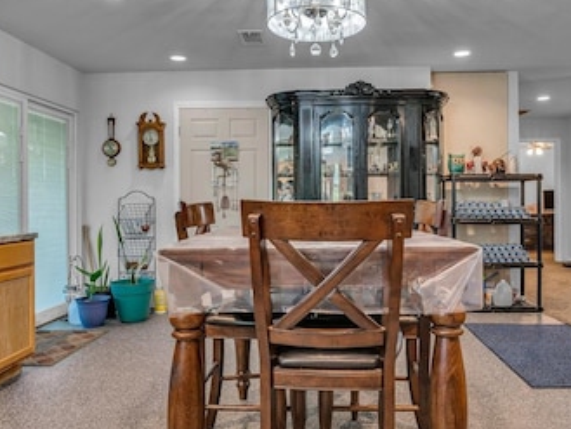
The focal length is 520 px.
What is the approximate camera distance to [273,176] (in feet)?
17.0

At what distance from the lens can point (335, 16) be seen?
8.33 ft

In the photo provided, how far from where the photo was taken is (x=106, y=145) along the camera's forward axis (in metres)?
5.37

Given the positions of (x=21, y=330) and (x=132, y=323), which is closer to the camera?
(x=21, y=330)

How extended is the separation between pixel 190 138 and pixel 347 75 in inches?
66.8

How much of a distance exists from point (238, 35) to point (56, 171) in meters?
2.28

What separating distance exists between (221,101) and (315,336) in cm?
422

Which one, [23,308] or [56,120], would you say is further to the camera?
[56,120]

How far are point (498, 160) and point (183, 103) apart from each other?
3.21 metres

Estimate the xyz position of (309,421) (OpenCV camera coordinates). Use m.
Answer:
(0.12, 1.00, 2.51)

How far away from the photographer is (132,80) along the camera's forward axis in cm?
542

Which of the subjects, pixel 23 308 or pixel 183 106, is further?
pixel 183 106

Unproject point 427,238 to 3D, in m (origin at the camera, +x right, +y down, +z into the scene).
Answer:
(0.56, 0.10, 2.02)

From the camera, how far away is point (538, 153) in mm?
10078

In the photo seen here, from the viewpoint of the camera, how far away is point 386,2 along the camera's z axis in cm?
348

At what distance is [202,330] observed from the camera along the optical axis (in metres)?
1.59

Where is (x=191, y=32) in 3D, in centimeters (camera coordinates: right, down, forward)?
(-72, -141, 411)

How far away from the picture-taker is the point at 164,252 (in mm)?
1618

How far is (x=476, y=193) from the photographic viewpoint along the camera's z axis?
17.3 feet

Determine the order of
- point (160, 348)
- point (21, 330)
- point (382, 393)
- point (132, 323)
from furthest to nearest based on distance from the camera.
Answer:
point (132, 323), point (160, 348), point (21, 330), point (382, 393)

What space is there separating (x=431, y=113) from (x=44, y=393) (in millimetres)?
3747

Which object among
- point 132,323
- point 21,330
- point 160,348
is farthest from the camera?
point 132,323

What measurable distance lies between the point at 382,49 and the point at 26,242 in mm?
3149
